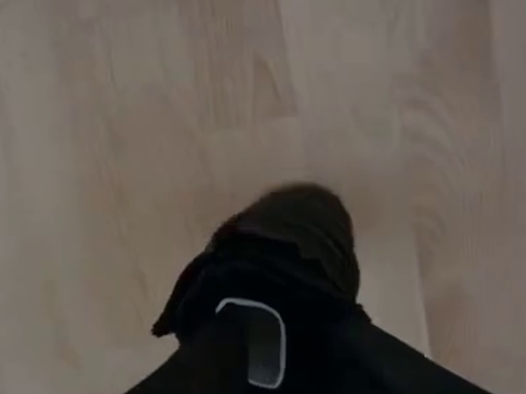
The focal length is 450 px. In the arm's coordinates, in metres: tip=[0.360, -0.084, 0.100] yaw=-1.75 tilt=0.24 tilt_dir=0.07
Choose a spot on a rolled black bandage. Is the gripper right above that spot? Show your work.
Rolled black bandage: pixel (282, 256)
Going straight down, the gripper lands at: (281, 323)
Offset right in the image ≈ 0.000 m
Offset up in the image ≈ 0.017 m
Image right, in the arm's axes = (cos(yaw), sin(yaw)) = (cos(-1.75), sin(-1.75)) = (-0.178, -0.984)
Image up, in the arm's axes = (-sin(yaw), cos(yaw)) = (0.984, -0.178)
Move = offset right · image right + offset up · image up = 0.000 · (-0.178, -0.984) + 0.017 · (0.984, -0.178) = (0.017, -0.003) m
Goal = tip + move = (0.360, -0.084) + (0.017, -0.003) = (0.377, -0.087) m
Length of the move = √(0.017² + (-0.003)²) = 0.017 m
Lined up (within 0.02 m)? 0.017 < 0.02, so yes
